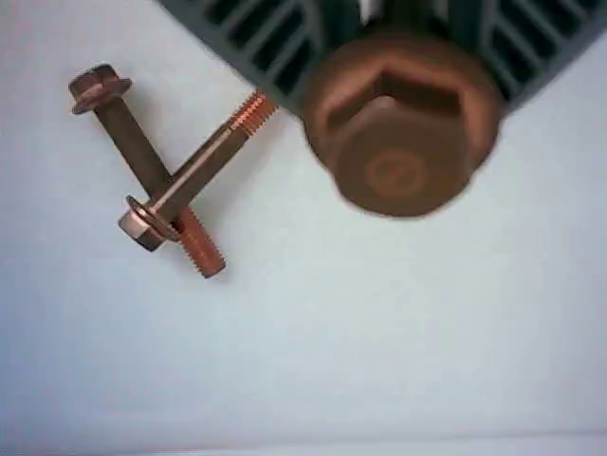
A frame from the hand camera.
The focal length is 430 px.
At what distance from the camera does the point at (64, 423) appear in mm? No need to be exact. Just the number.
Answer:
291
Let me know whether the point at (226, 190) is farther from the camera than 130 mm. (yes/no)
Answer:
Yes
What distance is the point at (27, 423) from the camera at in mm? No need to be exact. Just the number.
Answer:
290
What depth would a depth sensor at the camera report for the point at (255, 434) in mm? No need to be exact. Just the number.
Answer:
296
Range to the point at (212, 195) in mm? No need to be exact. Just the number.
Answer:
299
